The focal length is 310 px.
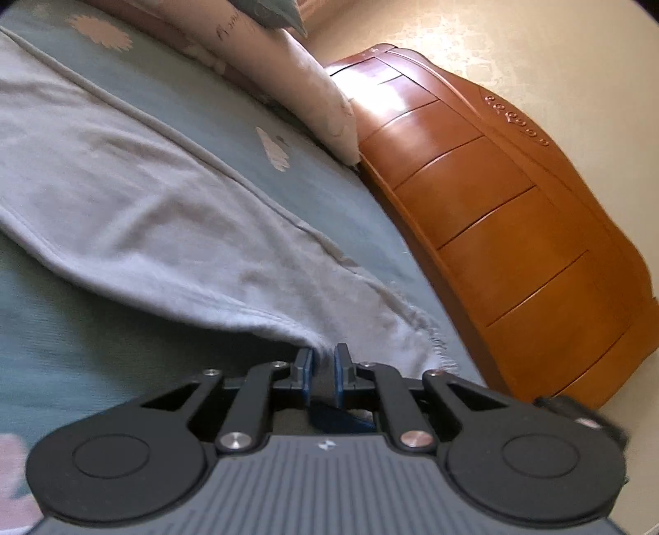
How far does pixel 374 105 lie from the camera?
111.1cm

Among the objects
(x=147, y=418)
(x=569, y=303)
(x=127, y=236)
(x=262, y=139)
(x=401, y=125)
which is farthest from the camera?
(x=401, y=125)

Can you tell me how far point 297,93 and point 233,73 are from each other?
17.4cm

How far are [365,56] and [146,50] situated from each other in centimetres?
128.8

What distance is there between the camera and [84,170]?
0.153m

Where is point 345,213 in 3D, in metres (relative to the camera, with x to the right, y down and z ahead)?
(0.035, -0.122, 0.582)

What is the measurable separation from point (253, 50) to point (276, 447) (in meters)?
0.736

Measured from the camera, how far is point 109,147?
0.604 feet

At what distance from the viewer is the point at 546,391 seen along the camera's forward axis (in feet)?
1.967

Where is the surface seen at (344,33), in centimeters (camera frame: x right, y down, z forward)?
(11.3, -163.5, 158.8)

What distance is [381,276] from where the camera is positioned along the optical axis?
0.509 m

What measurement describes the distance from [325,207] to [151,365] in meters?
0.416

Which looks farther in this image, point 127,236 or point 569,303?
point 569,303

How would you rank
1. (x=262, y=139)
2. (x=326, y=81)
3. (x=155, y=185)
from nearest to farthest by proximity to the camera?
1. (x=155, y=185)
2. (x=262, y=139)
3. (x=326, y=81)

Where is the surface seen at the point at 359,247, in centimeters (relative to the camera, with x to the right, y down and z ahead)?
(5.4, -5.0, 51.3)

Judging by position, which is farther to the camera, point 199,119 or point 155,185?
point 199,119

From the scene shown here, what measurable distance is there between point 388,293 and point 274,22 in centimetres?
67.2

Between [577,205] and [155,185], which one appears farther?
[577,205]

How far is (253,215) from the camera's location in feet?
0.986

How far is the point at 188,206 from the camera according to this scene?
0.227m

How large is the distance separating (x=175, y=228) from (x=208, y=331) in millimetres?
89

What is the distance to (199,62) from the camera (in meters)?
0.520

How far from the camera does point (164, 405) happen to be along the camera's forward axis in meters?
0.076
